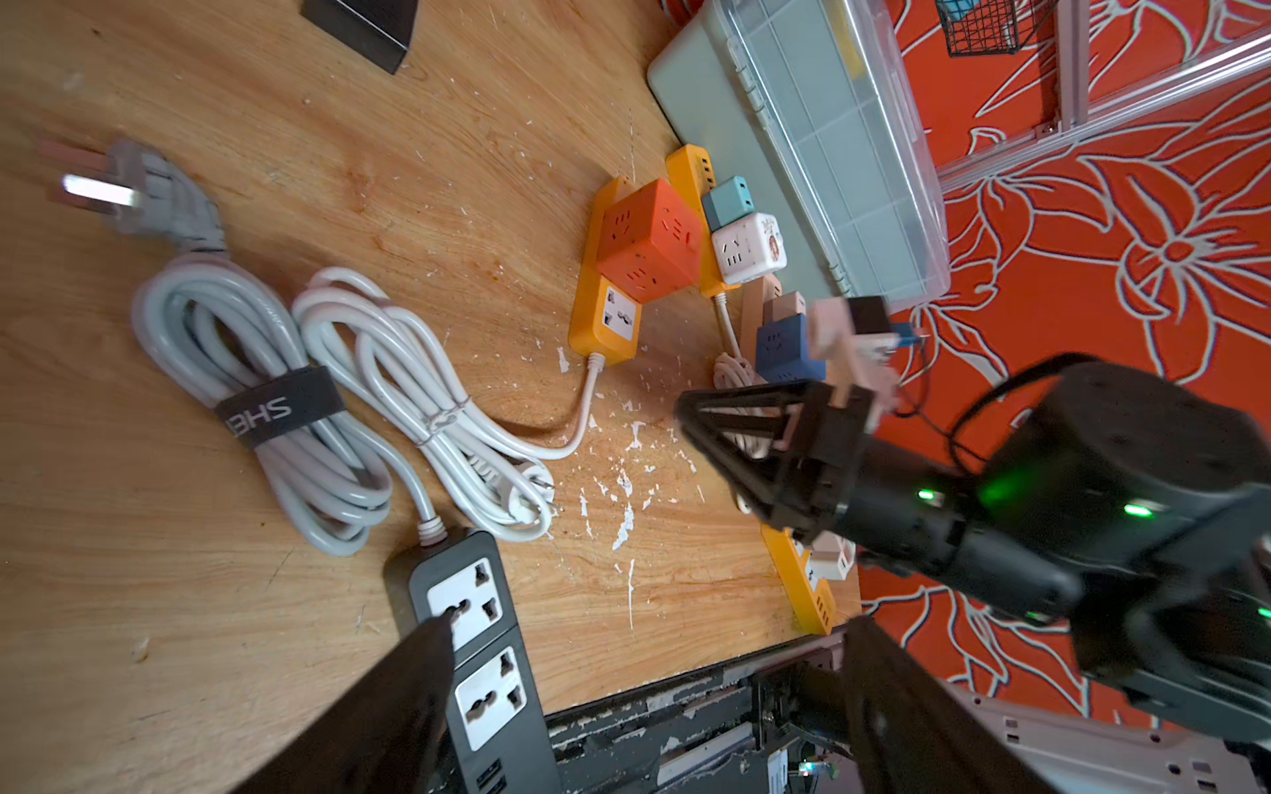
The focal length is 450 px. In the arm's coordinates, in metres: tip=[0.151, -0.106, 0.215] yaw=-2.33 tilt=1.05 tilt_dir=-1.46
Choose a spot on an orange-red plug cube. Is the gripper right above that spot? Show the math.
Orange-red plug cube: at (655, 235)
Where the gripper would land: (346, 566)
Offset right in the image ≈ 0.138 m
Offset up in the image ≈ 0.203 m
Image right, in the arm's axes = (cos(yaw), sin(yaw)) = (cos(-2.33), sin(-2.33)) = (-0.688, -0.725)
Image up, in the arm's axes = (-sin(yaw), cos(yaw)) = (0.725, -0.688)
Move = offset right × image right + offset up × image up = 0.138 × (-0.688, -0.725) + 0.203 × (0.725, -0.688) = (0.052, -0.240) m
New position = tip + move = (0.151, -0.106) + (0.052, -0.240) = (0.203, -0.346) m
Distance to move = √(0.052² + (-0.240)²) = 0.246 m
Lined up (within 0.02 m)? 0.246 ≥ 0.02, so no
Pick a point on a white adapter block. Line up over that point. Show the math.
White adapter block: at (748, 243)
Where the gripper would land: (346, 566)
Offset right in the image ≈ 0.297 m
Offset up in the image ≈ 0.272 m
Image right, in the arm's axes = (cos(yaw), sin(yaw)) = (cos(-2.33), sin(-2.33)) = (-0.688, -0.725)
Image up, in the arm's axes = (-sin(yaw), cos(yaw)) = (0.725, -0.688)
Move = offset right × image right + offset up × image up = 0.297 × (-0.688, -0.725) + 0.272 × (0.725, -0.688) = (-0.007, -0.402) m
New position = tip + move = (0.151, -0.106) + (-0.007, -0.402) = (0.144, -0.508) m
Distance to move = √((-0.007)² + (-0.402)²) = 0.402 m
Already lined up (within 0.02 m)? 0.402 ≥ 0.02, so no
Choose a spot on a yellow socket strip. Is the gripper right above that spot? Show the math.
Yellow socket strip: at (606, 312)
Where the gripper would land: (346, 566)
Offset right in the image ≈ 0.144 m
Offset up in the image ≈ 0.166 m
Image right, in the arm's axes = (cos(yaw), sin(yaw)) = (cos(-2.33), sin(-2.33)) = (-0.688, -0.725)
Image up, in the arm's axes = (-sin(yaw), cos(yaw)) = (0.725, -0.688)
Move = offset right × image right + offset up × image up = 0.144 × (-0.688, -0.725) + 0.166 × (0.725, -0.688) = (0.021, -0.219) m
New position = tip + move = (0.151, -0.106) + (0.021, -0.219) = (0.172, -0.325) m
Distance to move = √(0.021² + (-0.219)²) = 0.220 m
Lined up (within 0.02 m)? 0.220 ≥ 0.02, so no
